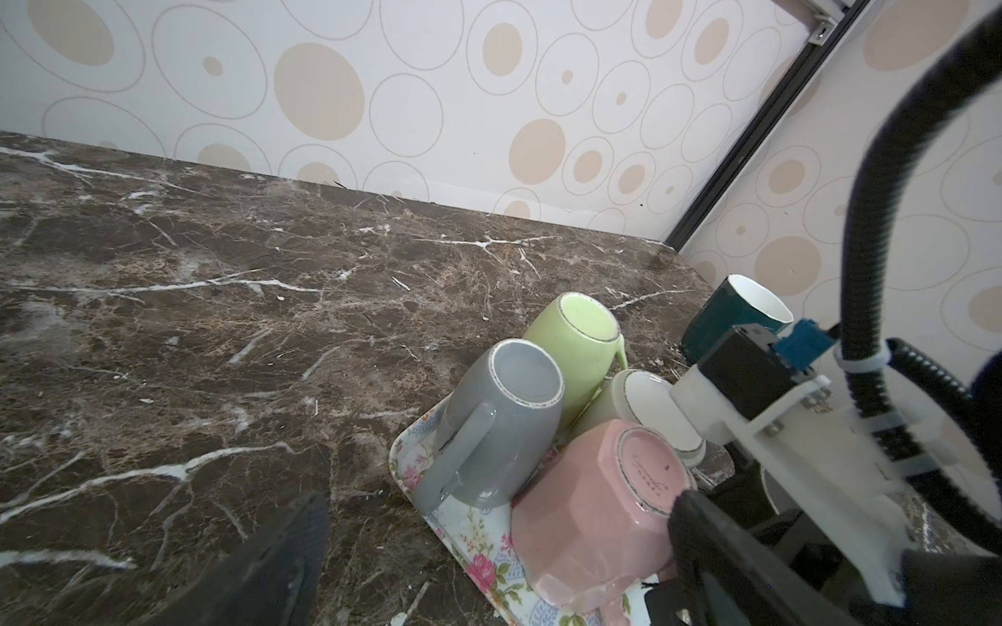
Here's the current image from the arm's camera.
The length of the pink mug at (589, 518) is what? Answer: Best guess, 12.1 cm.
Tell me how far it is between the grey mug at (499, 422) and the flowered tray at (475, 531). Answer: About 9.3 cm apart.
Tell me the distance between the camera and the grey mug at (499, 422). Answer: Somewhere near 20.7 cm.
